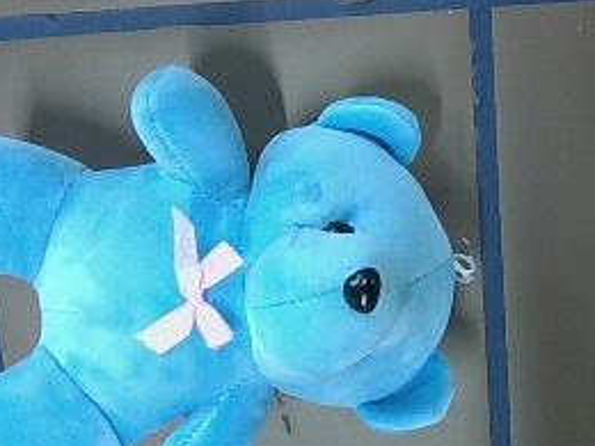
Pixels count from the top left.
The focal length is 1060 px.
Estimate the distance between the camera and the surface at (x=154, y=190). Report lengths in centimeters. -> 43.9
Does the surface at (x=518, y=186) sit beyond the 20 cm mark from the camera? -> Yes.
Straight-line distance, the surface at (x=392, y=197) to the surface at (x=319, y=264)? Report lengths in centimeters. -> 4.7
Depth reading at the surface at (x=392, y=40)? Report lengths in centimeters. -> 46.4
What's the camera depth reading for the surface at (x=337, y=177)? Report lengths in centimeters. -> 41.8
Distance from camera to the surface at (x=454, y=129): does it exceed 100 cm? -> No.
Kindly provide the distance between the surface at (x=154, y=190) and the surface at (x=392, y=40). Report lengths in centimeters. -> 12.2
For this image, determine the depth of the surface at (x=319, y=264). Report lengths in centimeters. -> 39.4
